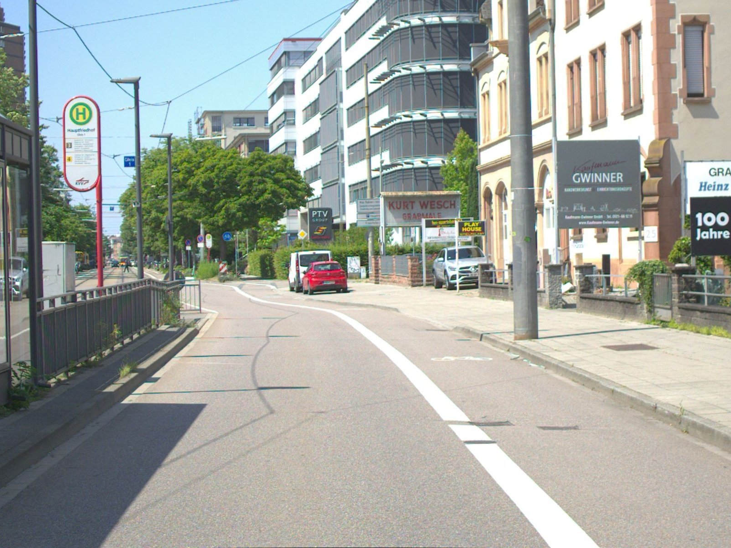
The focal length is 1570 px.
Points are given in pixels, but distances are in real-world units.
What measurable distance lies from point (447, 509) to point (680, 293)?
62.1ft

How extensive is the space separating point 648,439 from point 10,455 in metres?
5.36

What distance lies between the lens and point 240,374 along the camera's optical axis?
2023cm

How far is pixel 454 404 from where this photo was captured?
53.4 feet

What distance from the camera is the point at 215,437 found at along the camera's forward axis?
1328 centimetres

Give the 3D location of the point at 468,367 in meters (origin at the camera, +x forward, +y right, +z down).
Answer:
(21.34, 1.40, 1.27)

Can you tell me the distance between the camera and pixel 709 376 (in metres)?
17.9

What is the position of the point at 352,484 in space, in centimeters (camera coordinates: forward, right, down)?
(1041, -9, 139)

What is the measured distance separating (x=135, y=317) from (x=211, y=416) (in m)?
8.63

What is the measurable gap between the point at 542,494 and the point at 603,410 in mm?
5710

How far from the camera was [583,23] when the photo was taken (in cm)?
4957

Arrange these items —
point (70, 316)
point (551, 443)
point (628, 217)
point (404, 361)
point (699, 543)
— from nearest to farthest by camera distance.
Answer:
point (699, 543) → point (551, 443) → point (70, 316) → point (404, 361) → point (628, 217)

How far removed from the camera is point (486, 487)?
10391 mm

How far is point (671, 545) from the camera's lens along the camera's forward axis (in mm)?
8347

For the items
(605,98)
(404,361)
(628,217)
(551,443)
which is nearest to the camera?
(551,443)

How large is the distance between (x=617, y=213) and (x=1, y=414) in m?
28.6

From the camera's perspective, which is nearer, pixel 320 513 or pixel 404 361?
pixel 320 513

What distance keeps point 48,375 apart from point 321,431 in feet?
8.49

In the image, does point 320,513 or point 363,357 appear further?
point 363,357

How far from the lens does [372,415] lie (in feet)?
49.9

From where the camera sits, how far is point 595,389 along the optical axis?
1812 centimetres

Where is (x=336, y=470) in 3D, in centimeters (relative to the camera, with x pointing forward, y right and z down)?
(1124, -21, 140)

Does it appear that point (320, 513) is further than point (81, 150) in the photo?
No
